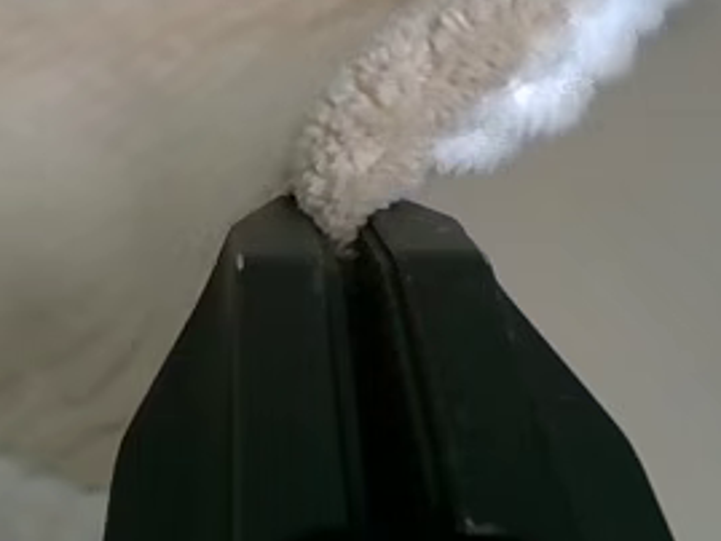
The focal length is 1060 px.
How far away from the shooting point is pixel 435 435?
0.220 ft

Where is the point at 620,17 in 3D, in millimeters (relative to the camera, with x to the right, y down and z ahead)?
(25, -24, 103)

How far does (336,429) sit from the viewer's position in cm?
6.6

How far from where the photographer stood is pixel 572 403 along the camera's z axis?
0.236ft

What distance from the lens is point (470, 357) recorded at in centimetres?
7.2

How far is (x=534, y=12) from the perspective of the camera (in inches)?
3.85

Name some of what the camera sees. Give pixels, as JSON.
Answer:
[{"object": "towel", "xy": [167, 54]}]

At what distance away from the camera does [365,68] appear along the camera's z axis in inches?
3.62

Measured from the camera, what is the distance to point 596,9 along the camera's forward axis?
0.330 feet

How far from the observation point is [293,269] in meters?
0.08
